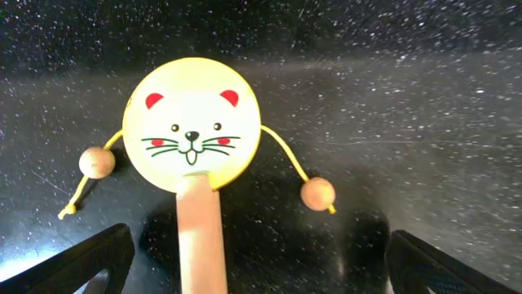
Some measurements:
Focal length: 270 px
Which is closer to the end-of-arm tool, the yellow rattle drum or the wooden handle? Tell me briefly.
Go with the wooden handle.
